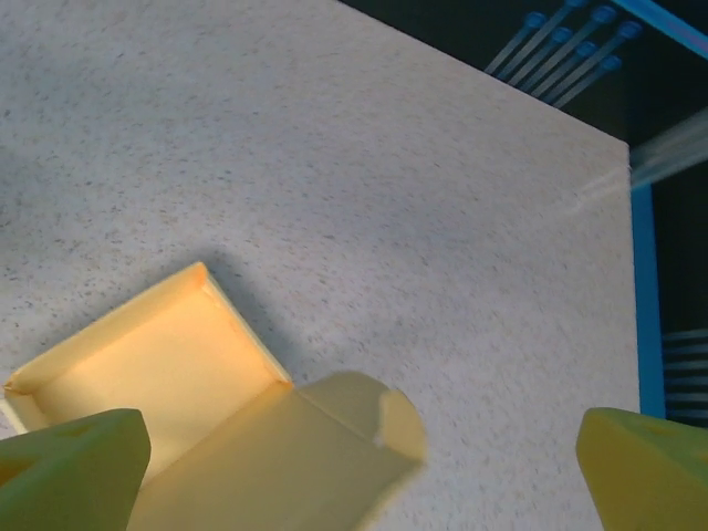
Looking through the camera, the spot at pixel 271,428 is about 28.5 centimeters away.
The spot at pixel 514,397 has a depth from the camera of 43.2 centimeters.
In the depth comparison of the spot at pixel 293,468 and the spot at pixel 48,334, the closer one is the spot at pixel 293,468.
